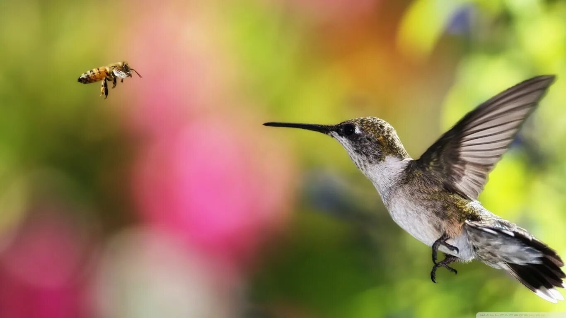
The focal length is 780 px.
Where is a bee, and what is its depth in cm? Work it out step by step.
Pixel: (108, 75)
Edge pixels: (78, 82), (137, 71)
Span in the image = √((137 - 78)² + (82 - 71)²) = 60 px
Actual span ≈ 1.4 cm
Distance = focal length × actual span / span in the image = 780 × 1.4 / 60 = 18.2 cm
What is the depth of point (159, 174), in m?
0.184
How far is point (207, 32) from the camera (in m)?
0.187
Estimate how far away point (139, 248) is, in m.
0.183
